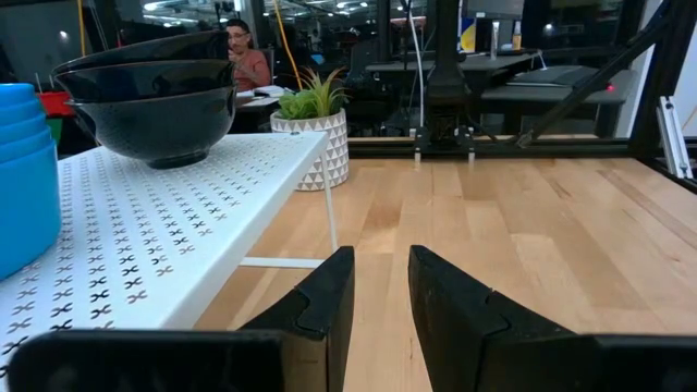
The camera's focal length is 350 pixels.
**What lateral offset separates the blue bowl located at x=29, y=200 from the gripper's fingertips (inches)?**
left 5.9

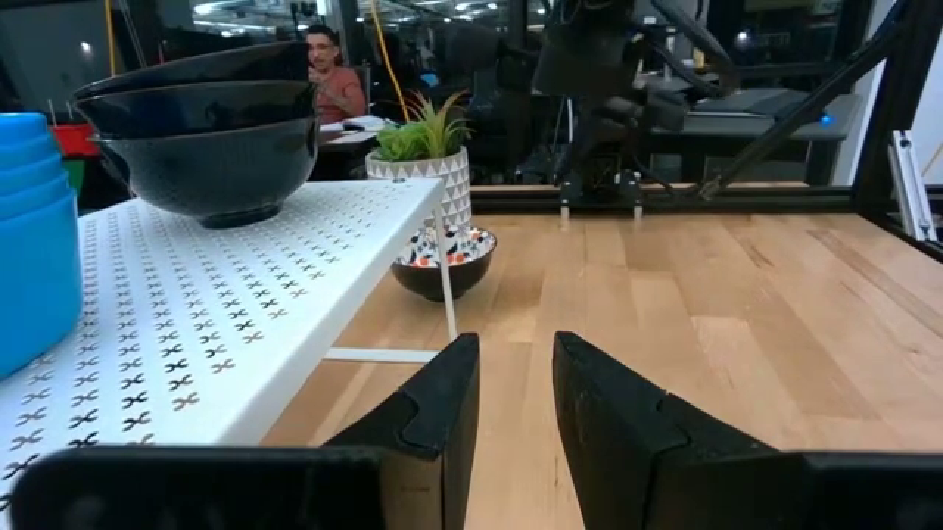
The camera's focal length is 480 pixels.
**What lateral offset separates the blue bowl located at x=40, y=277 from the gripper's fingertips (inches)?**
left 5.9

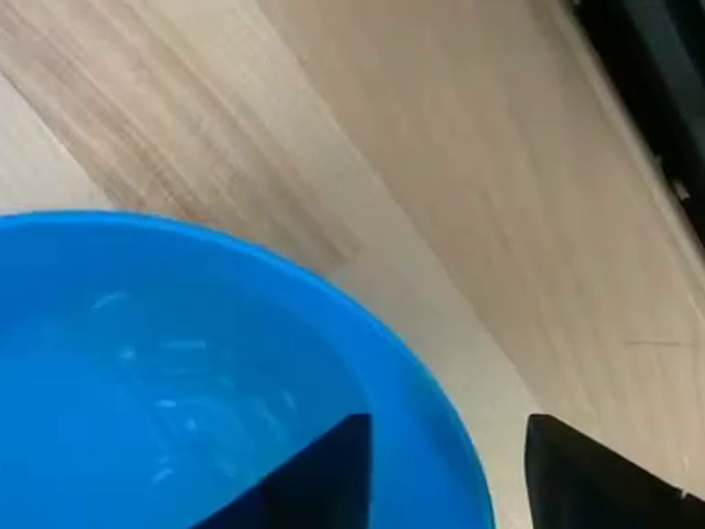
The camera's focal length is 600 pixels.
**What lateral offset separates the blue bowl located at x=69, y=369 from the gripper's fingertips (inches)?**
left 2.9

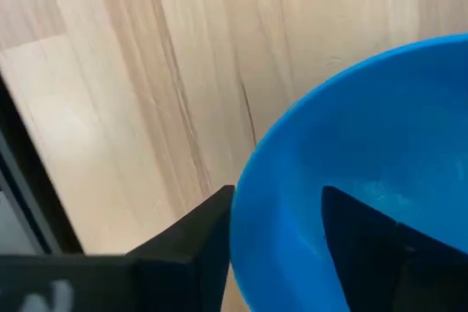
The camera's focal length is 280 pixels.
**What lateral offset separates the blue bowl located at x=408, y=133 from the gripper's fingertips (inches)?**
right 1.7

